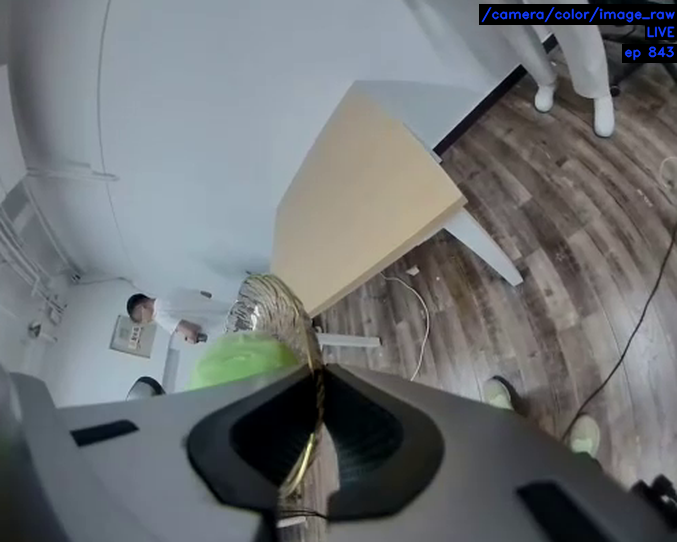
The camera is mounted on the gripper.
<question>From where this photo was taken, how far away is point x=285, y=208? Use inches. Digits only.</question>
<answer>48.1</answer>
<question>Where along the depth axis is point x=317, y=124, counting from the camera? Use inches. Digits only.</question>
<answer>39.5</answer>
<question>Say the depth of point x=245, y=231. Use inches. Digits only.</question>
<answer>63.8</answer>
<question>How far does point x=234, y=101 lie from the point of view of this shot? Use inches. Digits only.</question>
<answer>31.8</answer>
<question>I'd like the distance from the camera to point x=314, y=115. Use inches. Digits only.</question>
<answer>37.7</answer>
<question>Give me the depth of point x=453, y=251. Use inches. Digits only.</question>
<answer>42.7</answer>
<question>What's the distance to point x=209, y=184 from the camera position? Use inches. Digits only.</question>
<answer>47.1</answer>
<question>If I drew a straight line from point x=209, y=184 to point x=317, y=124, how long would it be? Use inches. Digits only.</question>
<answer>32.5</answer>
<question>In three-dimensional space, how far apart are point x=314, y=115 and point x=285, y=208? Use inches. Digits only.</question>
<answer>22.3</answer>
